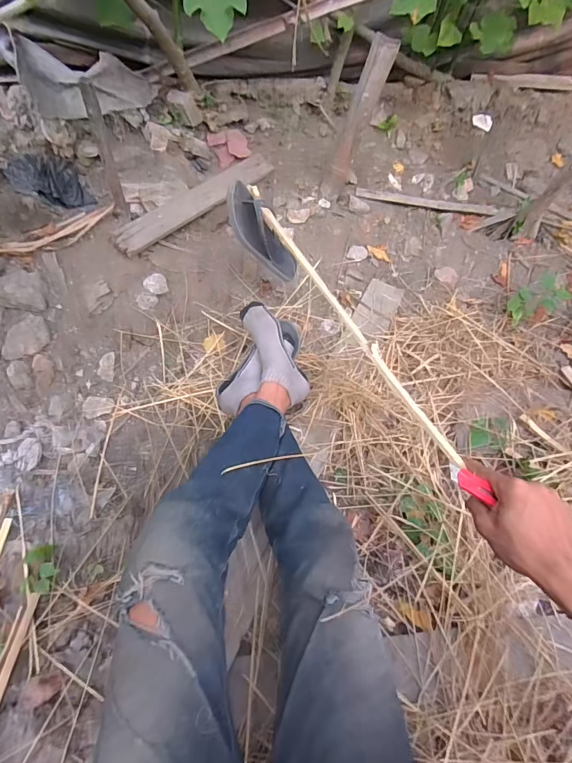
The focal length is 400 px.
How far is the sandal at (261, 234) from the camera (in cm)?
90.0
